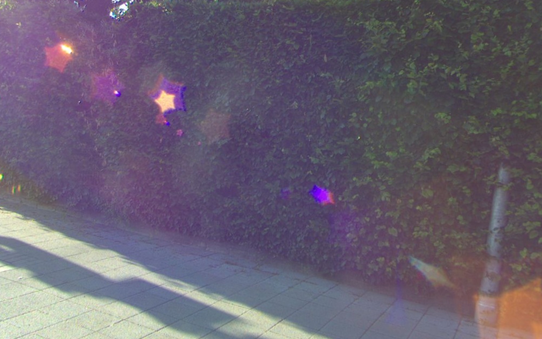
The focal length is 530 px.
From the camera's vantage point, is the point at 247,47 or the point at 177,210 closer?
the point at 247,47

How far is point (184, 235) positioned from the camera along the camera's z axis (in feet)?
21.5

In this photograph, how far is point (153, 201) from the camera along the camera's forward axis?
663 cm

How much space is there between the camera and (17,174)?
764 cm

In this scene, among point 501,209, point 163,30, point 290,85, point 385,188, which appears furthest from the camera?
point 163,30

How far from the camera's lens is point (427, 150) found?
5.21 m

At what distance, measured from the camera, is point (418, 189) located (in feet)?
17.1

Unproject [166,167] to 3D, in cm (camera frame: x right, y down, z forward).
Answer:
(-129, -3, 641)

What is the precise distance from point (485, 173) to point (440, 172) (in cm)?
38

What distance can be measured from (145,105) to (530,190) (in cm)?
426

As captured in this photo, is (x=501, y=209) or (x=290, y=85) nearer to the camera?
(x=501, y=209)

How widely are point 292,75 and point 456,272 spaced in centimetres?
246

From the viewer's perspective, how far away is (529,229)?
477 cm

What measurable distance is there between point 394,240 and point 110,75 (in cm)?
404

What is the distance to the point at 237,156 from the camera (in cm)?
604

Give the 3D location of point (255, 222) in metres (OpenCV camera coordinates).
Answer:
(-0.18, 0.58, 6.06)

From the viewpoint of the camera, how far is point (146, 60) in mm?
6360

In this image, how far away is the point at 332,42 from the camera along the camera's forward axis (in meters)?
5.50

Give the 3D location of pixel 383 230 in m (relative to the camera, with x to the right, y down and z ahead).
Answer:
(1.09, 0.57, 5.35)

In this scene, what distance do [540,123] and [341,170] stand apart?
178 cm

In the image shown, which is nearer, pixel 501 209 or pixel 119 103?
pixel 501 209

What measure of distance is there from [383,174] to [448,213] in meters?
0.68

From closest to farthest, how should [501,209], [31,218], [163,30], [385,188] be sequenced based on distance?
1. [501,209]
2. [385,188]
3. [163,30]
4. [31,218]
